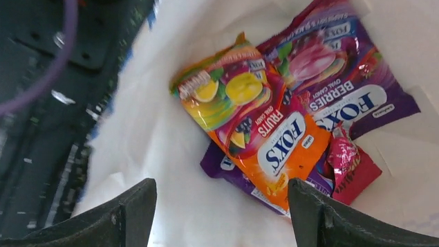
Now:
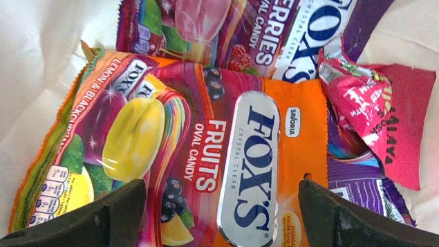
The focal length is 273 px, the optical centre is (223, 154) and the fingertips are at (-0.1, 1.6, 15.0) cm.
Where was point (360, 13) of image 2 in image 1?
[366, 120]
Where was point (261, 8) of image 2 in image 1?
[330, 85]
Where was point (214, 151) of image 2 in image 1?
[272, 123]
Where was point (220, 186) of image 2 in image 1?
[267, 137]
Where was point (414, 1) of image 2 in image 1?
[394, 133]
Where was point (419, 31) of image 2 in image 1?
[385, 149]
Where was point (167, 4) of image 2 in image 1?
[295, 51]
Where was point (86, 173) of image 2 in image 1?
[217, 84]
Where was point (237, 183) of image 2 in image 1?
[274, 142]
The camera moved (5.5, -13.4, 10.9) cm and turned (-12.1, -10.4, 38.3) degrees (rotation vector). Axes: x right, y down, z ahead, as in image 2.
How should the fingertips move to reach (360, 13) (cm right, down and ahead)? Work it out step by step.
Match in image 1: (366, 120)
Lens distortion: small
Without the rotation = (366, 120) rotated by (12.1, 10.4, -38.3) degrees = (363, -64)
Parallax in y = -64 - 13 = -77 px
Pixels from centre = -64 - 154 = -218 px
Depth = (focal length × move down - pixels from centre × move ahead) / parallax = (273 × (-13.4) - (-218) × 10.9) / (-77) = (-3658.2 - (-2376.2)) / (-77) = -1282 / (-77) = 16.6 cm
Right of the camera ≈ 8.5 cm
Down from the camera ≈ -8.7 cm
Offset = (right, down, depth) - fingertips = (8.5, -8.7, 16.6) - (-0.1, 1.6, 15.0) = (8.6, -10.3, 1.6) cm
Between the fingers? no
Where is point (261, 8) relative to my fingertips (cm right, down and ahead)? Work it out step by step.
Match in image 1: (330, 85)
Lens distortion: small
Without the rotation = (330, 85) rotated by (12.1, 10.4, -38.3) degrees = (302, -67)
Parallax in y = -67 - 8 = -75 px
Pixels from centre = -67 - 154 = -221 px
Depth = (focal length × move down - pixels from centre × move ahead) / parallax = (273 × (-13.4) - (-221) × 10.9) / (-75) = (-3658.2 - (-2408.9)) / (-75) = -1249.3 / (-75) = 16.7 cm
Right of the camera = (x - centre x) × depth / focal length = (261 - 223) × 16.7 / 273 = 2.3 cm
Down from the camera = (y - centre y) × depth / focal length = (8 - 154) × 16.7 / 273 = -8.9 cm
Offset = (right, down, depth) - fingertips = (2.3, -8.9, 16.7) - (-0.1, 1.6, 15.0) = (2.4, -10.5, 1.7) cm
Between the fingers? no
